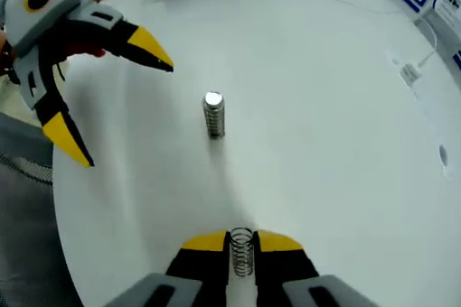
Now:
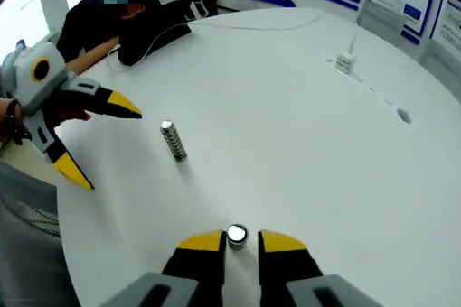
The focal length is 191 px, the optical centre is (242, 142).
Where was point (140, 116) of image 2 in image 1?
[171, 69]
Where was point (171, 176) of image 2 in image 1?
[198, 154]
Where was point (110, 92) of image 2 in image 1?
[134, 29]
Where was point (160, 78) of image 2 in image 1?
[204, 17]
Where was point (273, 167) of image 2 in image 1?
[321, 178]
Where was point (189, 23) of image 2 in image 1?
out of view
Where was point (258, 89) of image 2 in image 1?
[322, 69]
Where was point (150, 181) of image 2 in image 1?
[169, 157]
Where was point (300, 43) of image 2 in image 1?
[368, 29]
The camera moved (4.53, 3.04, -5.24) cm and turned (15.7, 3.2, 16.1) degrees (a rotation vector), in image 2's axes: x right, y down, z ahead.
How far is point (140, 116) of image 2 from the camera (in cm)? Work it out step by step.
Same point in image 1: (171, 69)
Lens distortion: too large to triangulate
Depth by eye: about 19.8 cm
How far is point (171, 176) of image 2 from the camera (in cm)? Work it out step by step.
Same point in image 1: (198, 154)
Lens distortion: too large to triangulate
Depth by eye: about 20.5 cm
